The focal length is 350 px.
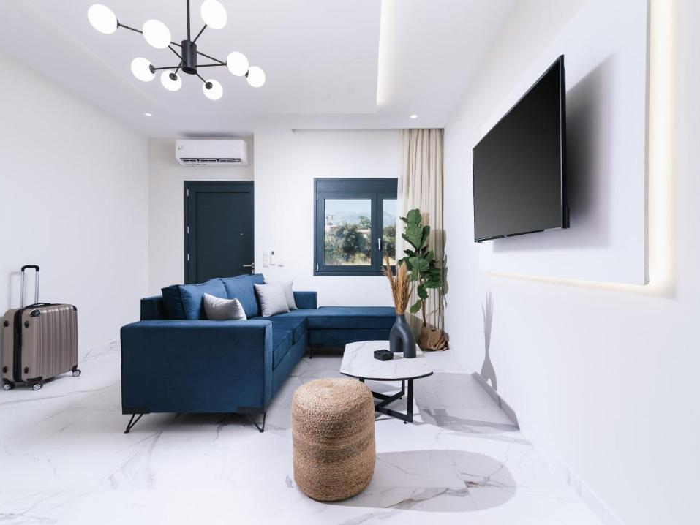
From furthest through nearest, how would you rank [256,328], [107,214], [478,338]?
[107,214], [478,338], [256,328]

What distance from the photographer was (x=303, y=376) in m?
3.15

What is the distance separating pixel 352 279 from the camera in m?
4.77

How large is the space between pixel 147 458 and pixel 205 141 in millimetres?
3886

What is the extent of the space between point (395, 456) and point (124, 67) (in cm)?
359

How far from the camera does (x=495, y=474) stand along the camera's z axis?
173 centimetres

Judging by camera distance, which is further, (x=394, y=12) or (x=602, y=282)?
(x=394, y=12)

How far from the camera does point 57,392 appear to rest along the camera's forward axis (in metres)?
2.77

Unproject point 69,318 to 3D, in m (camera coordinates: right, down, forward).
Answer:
(-2.58, 0.51, 3.14)

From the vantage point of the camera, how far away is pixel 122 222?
4.39 m

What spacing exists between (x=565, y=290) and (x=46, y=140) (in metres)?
4.44

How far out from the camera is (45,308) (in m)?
2.94

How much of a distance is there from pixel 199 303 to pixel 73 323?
163 cm

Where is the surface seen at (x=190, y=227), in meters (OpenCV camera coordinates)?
(-2.30, -0.50, 4.95)

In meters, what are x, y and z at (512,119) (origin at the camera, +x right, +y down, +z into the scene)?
(0.93, -0.82, 1.99)

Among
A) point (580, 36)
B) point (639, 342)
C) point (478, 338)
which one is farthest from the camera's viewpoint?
point (478, 338)

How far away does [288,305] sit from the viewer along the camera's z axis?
4172 millimetres

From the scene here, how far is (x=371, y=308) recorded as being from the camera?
4196 millimetres

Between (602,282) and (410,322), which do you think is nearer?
(602,282)

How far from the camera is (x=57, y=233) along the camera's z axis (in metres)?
3.39

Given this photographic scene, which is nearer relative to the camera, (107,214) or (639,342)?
(639,342)

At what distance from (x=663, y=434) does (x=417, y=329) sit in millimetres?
3487

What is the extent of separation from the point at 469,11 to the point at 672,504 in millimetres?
2793
